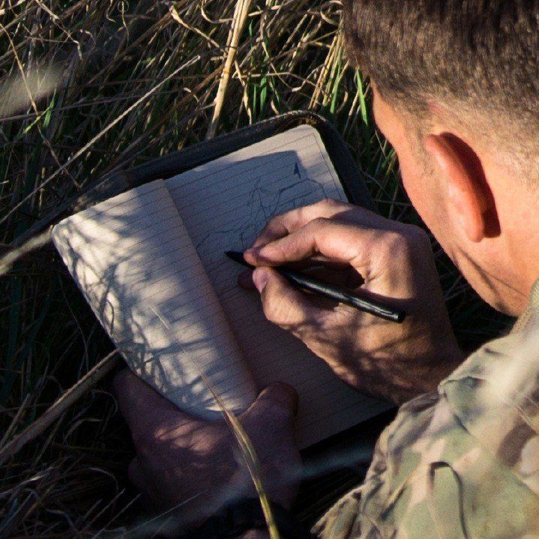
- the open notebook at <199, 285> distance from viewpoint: 32.3 in
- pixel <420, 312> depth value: 32.2 in
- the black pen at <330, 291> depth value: 32.1 in
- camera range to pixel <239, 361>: 32.5 in
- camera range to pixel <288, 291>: 32.3 in
